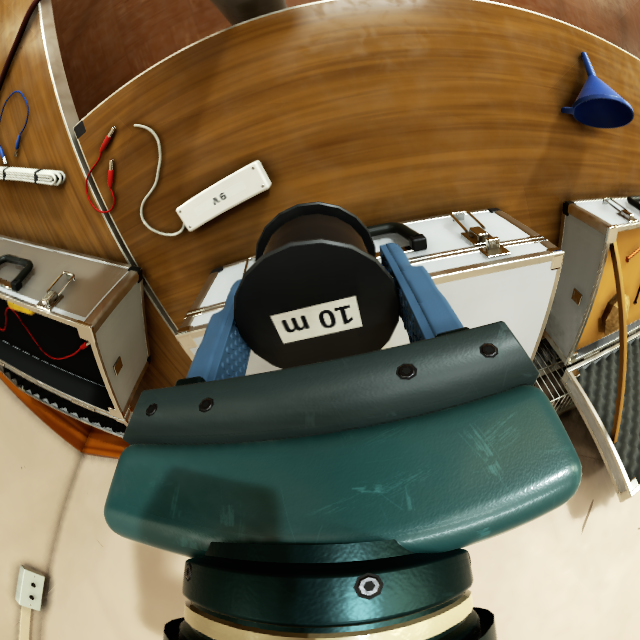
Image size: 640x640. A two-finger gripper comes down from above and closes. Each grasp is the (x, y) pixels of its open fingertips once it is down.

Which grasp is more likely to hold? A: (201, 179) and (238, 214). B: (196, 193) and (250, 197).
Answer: A

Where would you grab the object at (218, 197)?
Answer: [[212, 175], [234, 213]]

